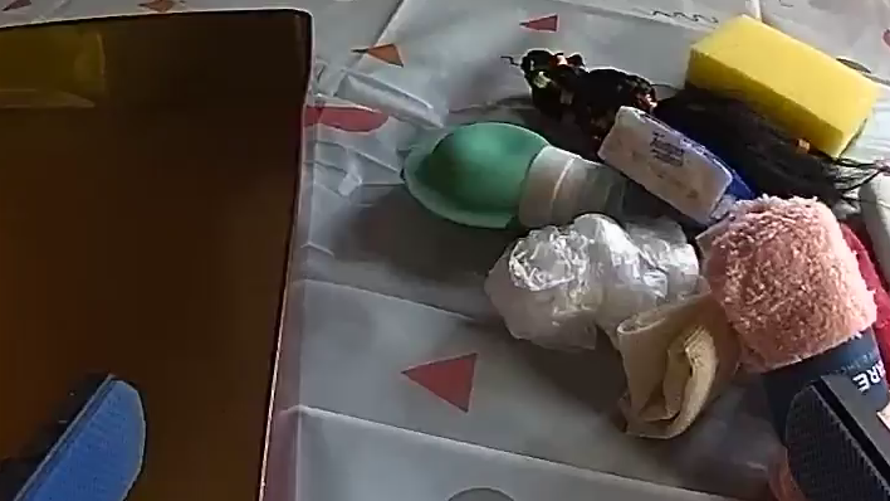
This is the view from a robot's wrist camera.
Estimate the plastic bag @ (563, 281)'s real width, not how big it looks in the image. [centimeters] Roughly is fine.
about 4 centimetres
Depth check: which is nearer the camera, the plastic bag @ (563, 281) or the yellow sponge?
the plastic bag
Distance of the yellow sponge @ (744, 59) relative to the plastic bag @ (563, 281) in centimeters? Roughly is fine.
about 22 centimetres
